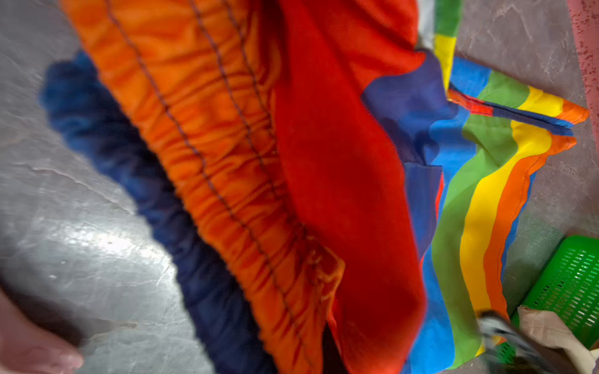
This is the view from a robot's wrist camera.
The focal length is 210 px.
Q1. Depth reading at pixel column 111, row 296 (inches)?
A1. 5.7

Q2. Depth reading at pixel column 492, row 277 (inches)?
A2. 11.2

Q3. Depth reading at pixel column 504, row 26 (inches)?
A3. 8.6

Q4. Depth reading at pixel column 134, row 296 (inches)?
A4. 6.0

Q5. Depth reading at pixel column 328, row 339 (inches)?
A5. 2.7

Q6. Depth reading at pixel column 498, row 196 (inches)?
A6. 10.7

Q7. What's the range from the camera to pixel column 538, row 247 (inches)?
A7. 15.9

